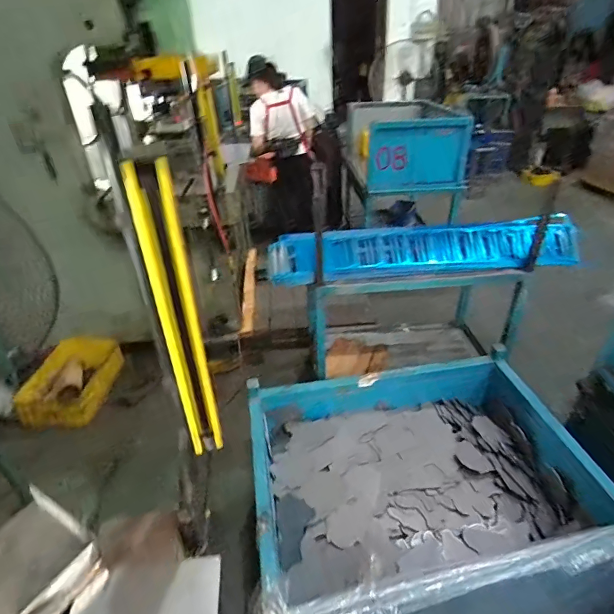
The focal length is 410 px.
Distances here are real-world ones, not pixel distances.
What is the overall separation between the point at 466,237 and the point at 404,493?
3.514 ft

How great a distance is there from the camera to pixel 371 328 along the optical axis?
101.65 inches

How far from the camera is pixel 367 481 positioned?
1271 mm

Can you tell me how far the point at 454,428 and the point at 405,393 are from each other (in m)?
0.21

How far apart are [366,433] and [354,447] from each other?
0.09 meters

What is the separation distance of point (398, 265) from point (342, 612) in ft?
4.02

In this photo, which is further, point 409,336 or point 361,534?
point 409,336

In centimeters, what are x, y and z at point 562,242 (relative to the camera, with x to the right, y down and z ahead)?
(114.9, -29.0, 183.1)

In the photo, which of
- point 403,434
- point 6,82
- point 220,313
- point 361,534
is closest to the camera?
point 361,534

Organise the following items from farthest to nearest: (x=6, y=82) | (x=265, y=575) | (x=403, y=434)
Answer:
(x=6, y=82) > (x=403, y=434) > (x=265, y=575)

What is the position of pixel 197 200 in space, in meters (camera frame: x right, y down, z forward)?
(-0.580, -0.564, 2.155)

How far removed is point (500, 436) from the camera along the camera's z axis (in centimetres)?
144.3

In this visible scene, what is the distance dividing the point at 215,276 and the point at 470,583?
1.73 meters

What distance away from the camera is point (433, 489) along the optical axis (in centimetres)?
124.2

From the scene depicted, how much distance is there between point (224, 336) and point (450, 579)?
177.8 centimetres

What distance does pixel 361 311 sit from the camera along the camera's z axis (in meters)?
2.58

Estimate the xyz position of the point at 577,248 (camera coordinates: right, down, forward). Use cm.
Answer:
(119.8, -25.9, 180.7)

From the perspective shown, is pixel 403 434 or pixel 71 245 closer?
pixel 403 434

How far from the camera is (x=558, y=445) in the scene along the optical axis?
1.30 meters

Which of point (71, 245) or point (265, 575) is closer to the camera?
point (265, 575)

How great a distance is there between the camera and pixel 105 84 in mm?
2413

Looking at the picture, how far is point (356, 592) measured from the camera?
912 millimetres

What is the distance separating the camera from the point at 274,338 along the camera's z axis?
2.45m
